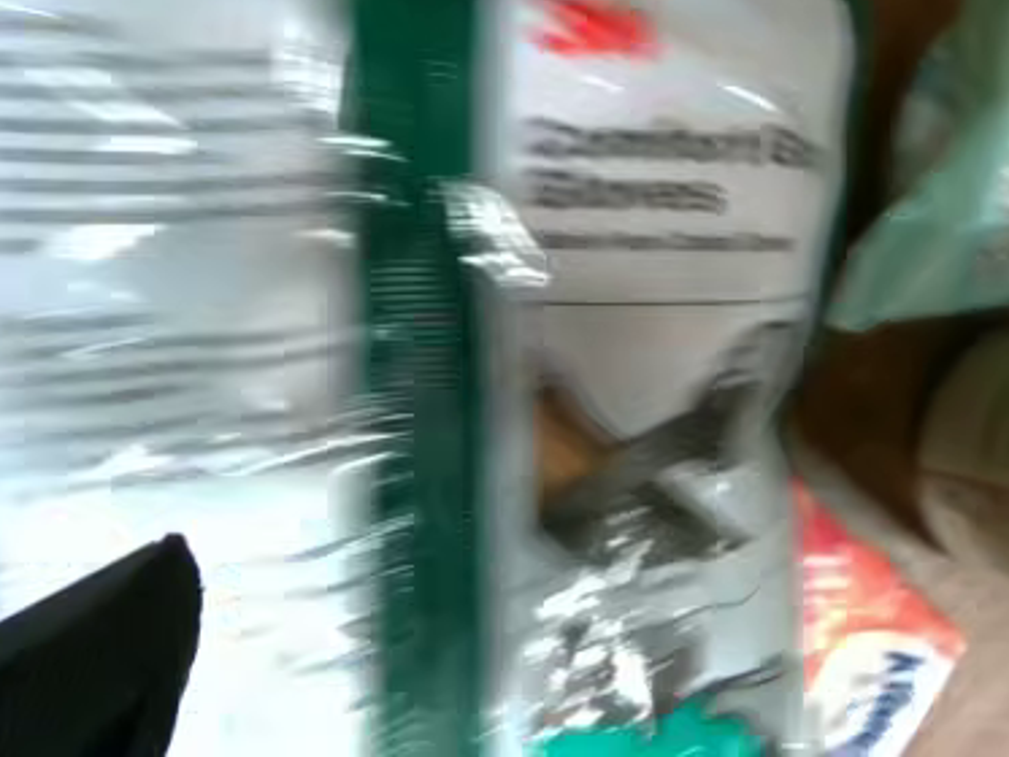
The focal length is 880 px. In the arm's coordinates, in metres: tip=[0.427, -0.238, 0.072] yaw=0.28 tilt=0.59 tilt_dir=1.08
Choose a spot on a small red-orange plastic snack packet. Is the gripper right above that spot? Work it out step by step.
Small red-orange plastic snack packet: at (885, 647)
Going straight down, the gripper lands at: (524, 507)
Error right in the image ≈ 0.094 m
Error up in the image ≈ -0.051 m
Image right, in the arm's axes = (cos(yaw), sin(yaw)) = (cos(0.28), sin(0.28)) = (0.961, 0.276)
Image up, in the arm's axes = (-sin(yaw), cos(yaw)) = (-0.276, 0.961)
Move = error right * image right + error up * image up = 0.094 * (0.961, 0.276) + (-0.051) * (-0.276, 0.961) = (0.104, -0.023) m
New position = tip + move = (0.427, -0.238) + (0.104, -0.023) = (0.531, -0.261) m
Distance to move = sqrt(0.104^2 + (-0.023)^2) = 0.107 m
Lined up (within 0.02 m)? 0.107 >= 0.02, so no
